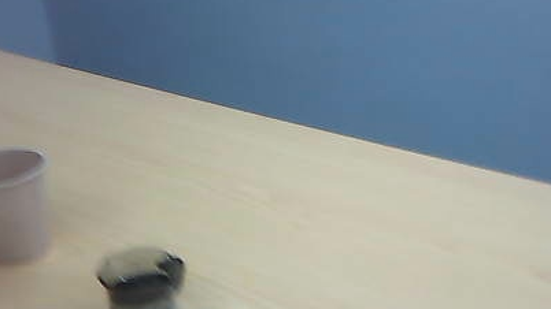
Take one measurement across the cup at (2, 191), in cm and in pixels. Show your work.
Physical size ≈ 10.6 cm
Edges: (0, 149), (6, 261)
Size in pixels = √((6 - 0)² + (261 - 149)²) = 112 px
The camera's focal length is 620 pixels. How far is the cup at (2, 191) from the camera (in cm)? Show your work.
Depth = focal length × physical size / size in pixels = 620 × 10.6 / 112 = 58.7 cm
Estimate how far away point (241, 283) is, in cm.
58.7
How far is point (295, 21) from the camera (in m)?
1.97
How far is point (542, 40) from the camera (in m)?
1.65
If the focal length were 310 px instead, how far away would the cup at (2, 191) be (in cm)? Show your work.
Depth = focal length × physical size / size in pixels = 310 × 10.6 / 112 = 29.3 cm
